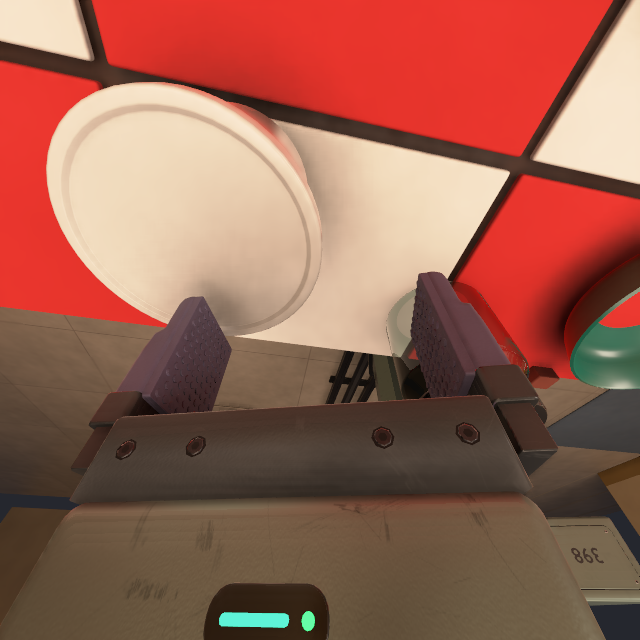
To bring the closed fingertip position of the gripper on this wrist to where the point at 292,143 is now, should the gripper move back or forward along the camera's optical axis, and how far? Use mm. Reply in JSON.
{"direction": "forward", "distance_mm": 30}

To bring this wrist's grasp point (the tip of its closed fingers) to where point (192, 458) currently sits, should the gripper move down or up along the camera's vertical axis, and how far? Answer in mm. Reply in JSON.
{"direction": "down", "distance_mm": 33}

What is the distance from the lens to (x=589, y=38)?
13.4 centimetres

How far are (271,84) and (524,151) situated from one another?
6.35 inches

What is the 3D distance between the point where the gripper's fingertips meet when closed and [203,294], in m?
0.059

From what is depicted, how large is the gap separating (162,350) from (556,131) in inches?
9.45

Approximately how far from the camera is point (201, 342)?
0.118 metres

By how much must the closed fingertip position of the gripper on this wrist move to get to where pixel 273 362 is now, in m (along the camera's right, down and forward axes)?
(-0.259, 0.241, 1.392)

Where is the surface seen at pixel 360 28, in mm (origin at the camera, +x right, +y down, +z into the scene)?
(20, -143, 133)

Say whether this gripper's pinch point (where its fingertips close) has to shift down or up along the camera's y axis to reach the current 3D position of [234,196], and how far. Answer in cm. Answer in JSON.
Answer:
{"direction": "up", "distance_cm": 4.7}

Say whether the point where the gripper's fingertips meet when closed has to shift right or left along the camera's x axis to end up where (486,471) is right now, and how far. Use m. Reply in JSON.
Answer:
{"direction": "right", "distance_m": 0.035}

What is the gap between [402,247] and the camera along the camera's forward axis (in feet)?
0.694

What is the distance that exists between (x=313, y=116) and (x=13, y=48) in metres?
0.162

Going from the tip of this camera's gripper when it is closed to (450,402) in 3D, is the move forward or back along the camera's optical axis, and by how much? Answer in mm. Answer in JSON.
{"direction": "back", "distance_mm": 68}

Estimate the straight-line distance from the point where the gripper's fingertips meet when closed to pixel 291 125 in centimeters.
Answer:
11.7

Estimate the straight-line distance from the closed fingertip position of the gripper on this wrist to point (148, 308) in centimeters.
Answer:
9.0

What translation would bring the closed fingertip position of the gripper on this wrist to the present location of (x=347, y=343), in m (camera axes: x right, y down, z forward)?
(0.033, 0.027, 0.156)

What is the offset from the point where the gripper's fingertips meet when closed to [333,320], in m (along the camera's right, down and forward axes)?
(0.017, 0.002, 0.134)

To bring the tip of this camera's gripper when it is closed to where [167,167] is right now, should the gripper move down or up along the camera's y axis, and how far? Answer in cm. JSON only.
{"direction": "up", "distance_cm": 5.4}

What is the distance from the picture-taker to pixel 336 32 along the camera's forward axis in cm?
13.4
